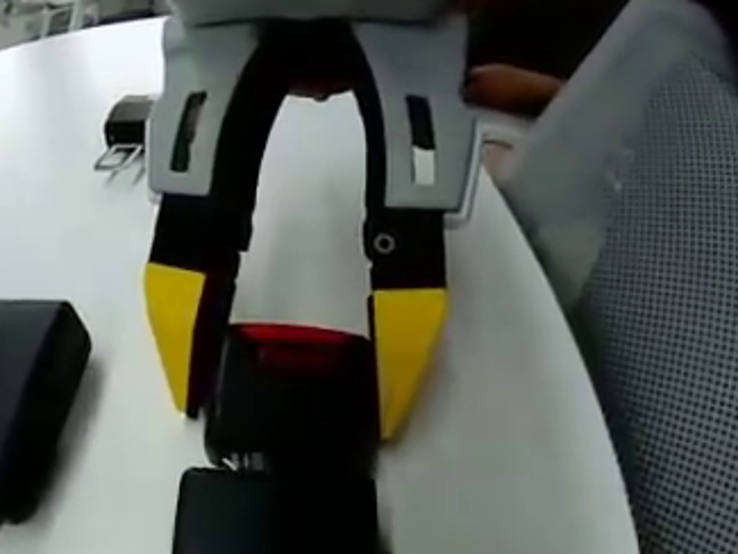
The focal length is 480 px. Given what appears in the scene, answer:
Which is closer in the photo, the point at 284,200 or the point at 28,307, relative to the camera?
the point at 28,307

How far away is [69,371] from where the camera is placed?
0.13m

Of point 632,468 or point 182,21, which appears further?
point 632,468

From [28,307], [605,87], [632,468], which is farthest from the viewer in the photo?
[605,87]

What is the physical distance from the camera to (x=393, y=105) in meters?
0.13

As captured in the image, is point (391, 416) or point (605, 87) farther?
point (605, 87)

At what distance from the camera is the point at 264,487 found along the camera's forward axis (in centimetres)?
9.7

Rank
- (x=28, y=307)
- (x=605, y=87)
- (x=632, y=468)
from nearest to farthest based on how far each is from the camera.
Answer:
(x=28, y=307)
(x=632, y=468)
(x=605, y=87)

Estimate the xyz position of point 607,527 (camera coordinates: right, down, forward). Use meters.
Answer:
(0.093, 0.082, 0.144)

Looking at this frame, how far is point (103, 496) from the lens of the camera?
0.384 feet

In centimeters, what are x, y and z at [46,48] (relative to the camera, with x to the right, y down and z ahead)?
(-38.7, -34.0, 48.7)

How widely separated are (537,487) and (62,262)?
21.8 centimetres

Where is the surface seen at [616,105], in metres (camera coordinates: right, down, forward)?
(0.139, -0.102, 0.231)

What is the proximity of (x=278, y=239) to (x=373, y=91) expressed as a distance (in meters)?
0.10

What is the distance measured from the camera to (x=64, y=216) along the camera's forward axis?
0.21 m

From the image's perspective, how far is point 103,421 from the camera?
0.14 m

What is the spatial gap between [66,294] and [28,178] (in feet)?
0.41

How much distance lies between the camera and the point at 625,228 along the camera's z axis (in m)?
0.22

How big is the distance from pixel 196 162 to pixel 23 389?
0.09 meters

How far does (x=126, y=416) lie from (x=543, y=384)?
0.16 metres

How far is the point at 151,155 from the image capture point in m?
0.14

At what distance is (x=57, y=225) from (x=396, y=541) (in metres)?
0.21

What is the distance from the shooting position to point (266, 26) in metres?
0.14
